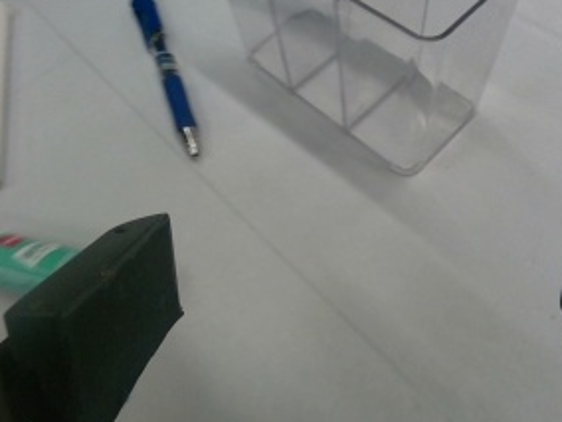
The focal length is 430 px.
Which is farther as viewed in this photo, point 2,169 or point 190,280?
point 2,169

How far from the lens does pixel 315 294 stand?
189 millimetres

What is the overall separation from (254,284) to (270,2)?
0.124 m

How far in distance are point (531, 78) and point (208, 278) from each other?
0.197 meters

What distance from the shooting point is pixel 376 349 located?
0.175 meters

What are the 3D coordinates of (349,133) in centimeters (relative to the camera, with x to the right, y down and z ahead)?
(3.6, -4.0, 22.2)

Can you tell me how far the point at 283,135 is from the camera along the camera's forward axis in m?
0.230

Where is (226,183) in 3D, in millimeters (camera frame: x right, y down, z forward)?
(-27, -14, 222)

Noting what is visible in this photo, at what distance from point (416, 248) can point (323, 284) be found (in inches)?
1.77

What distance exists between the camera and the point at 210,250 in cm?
20.8

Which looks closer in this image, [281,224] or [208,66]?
[281,224]

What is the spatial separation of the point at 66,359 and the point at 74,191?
193 millimetres

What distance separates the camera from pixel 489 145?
0.673 feet

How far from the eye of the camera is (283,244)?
20.2 cm

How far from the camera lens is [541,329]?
16.5 centimetres

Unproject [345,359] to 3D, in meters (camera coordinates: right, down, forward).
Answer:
(0.027, 0.061, 0.175)

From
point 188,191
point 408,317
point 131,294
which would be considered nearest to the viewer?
point 131,294

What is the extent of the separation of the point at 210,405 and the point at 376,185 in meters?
0.121

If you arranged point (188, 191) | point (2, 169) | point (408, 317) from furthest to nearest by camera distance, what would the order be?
point (2, 169), point (188, 191), point (408, 317)

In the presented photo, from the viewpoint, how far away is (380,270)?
0.189m

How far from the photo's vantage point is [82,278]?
0.070m

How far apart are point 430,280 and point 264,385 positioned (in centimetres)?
8.3

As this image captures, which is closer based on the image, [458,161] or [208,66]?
[458,161]
